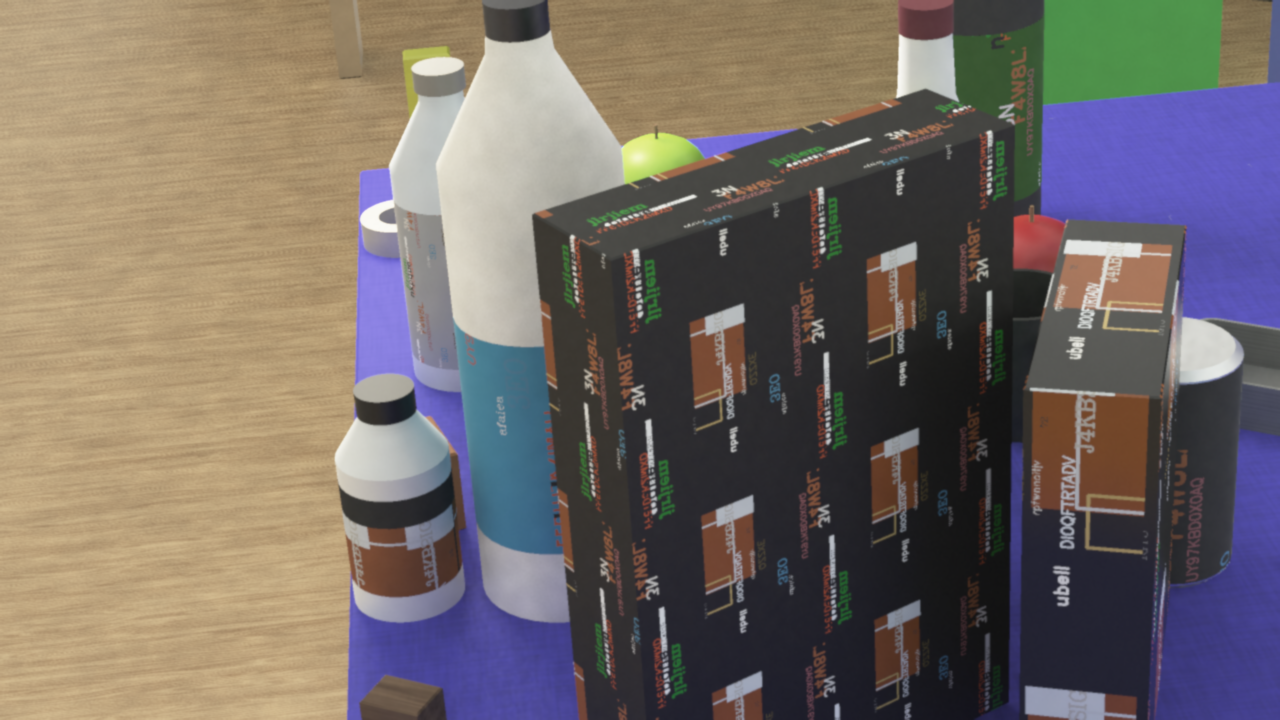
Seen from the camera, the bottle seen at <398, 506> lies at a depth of 1142 millimetres.
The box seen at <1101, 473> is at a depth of 933 millimetres.
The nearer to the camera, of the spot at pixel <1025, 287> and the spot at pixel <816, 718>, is the spot at pixel <816, 718>.
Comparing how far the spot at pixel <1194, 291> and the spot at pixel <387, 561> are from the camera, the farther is the spot at pixel <1194, 291>.
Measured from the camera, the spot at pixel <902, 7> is 1259 millimetres away.
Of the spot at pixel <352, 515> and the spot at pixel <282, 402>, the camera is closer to the spot at pixel <352, 515>.
